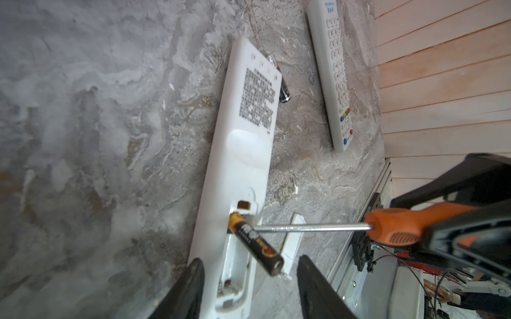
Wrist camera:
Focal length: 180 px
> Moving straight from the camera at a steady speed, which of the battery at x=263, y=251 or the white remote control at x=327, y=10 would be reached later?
the white remote control
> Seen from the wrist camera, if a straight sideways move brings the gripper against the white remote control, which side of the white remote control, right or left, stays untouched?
right
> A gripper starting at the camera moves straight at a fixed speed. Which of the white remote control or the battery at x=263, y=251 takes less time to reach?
the battery
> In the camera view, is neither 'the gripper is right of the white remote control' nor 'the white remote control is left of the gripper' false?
no
